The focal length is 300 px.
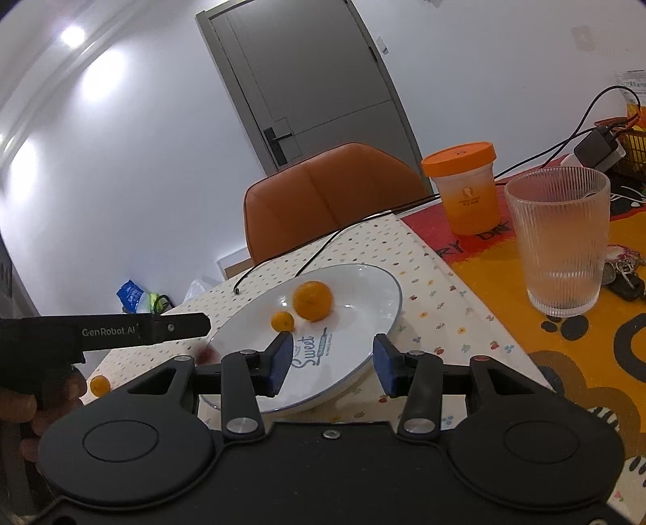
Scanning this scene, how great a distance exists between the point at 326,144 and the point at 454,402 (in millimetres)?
1674

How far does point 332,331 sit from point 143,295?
1985 millimetres

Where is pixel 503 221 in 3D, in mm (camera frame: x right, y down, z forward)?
(235, -63, 361)

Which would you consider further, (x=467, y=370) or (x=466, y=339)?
(x=466, y=339)

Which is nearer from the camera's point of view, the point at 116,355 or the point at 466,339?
the point at 466,339

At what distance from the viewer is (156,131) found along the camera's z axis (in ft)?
4.923

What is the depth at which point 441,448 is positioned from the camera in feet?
0.162

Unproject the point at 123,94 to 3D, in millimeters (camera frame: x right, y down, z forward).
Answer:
(-1350, -1121, 1368)

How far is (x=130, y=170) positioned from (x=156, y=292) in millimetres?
865

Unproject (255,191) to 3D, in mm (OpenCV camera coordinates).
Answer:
(-186, -185, 709)

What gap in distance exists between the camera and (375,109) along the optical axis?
1573 millimetres

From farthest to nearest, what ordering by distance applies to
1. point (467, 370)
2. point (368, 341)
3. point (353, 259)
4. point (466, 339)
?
point (353, 259), point (368, 341), point (466, 339), point (467, 370)

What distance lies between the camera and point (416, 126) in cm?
153.9

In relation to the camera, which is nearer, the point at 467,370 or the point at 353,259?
the point at 467,370

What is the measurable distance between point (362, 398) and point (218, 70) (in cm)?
186.8

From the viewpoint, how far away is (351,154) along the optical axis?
0.768 metres

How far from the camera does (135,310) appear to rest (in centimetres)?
168.8

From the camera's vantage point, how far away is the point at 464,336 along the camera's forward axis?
21.6 centimetres

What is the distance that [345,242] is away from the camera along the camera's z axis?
515mm

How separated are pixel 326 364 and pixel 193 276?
6.056ft

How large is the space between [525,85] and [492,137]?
0.317 m

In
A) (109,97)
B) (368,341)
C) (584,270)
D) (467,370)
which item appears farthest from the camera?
(109,97)

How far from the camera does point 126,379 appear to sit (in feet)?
1.265
